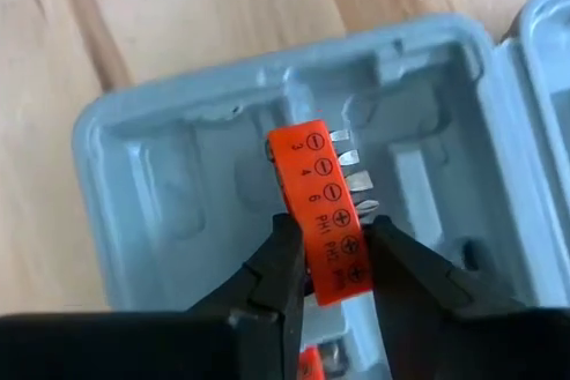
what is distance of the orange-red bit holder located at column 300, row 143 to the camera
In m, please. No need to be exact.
0.10
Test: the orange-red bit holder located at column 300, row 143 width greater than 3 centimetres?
Nope
